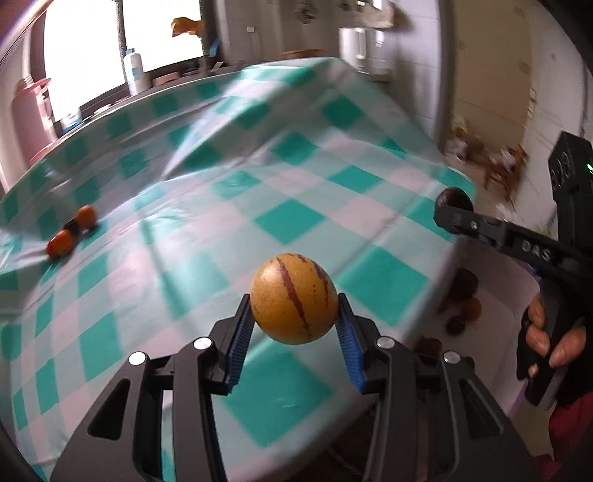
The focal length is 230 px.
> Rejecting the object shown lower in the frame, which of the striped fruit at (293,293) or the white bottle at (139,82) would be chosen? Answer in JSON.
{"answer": "the white bottle"}
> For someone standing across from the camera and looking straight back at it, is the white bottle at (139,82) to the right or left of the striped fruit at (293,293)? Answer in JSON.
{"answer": "right"}
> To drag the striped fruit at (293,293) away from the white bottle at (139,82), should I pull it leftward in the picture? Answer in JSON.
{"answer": "no"}
